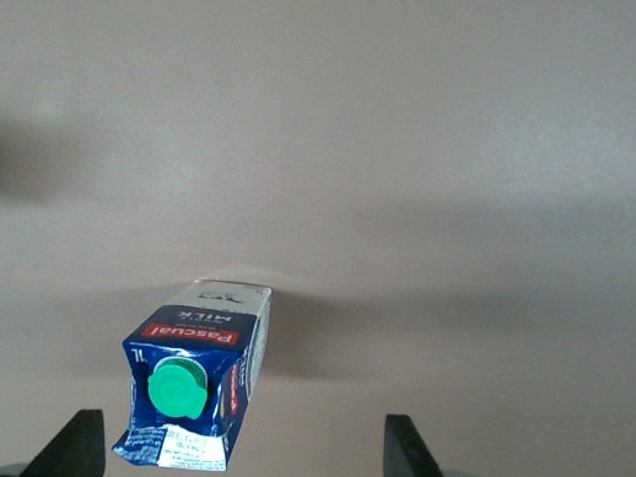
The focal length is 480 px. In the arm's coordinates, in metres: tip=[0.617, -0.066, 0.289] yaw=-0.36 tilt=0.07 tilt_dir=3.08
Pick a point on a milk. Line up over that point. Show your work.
Milk: at (192, 384)
Spot straight below the gripper: (285, 292)
Error right in the image ≈ -0.043 m
Error up in the image ≈ -0.017 m
Image right, in the arm's axes = (cos(yaw), sin(yaw)) = (cos(-0.36), sin(-0.36)) = (0.936, -0.352)
Image up, in the arm's axes = (-sin(yaw), cos(yaw)) = (0.352, 0.936)
Move = error right × image right + error up × image up = -0.043 × (0.936, -0.352) + (-0.017) × (0.352, 0.936) = (-0.046, -0.001) m
Target = tip + move = (0.617, -0.066) + (-0.046, -0.001) = (0.571, -0.067) m
Distance to move = √((-0.046)² + (-0.001)²) = 0.046 m
Already lined up (within 0.02 m)? 0.046 ≥ 0.02, so no
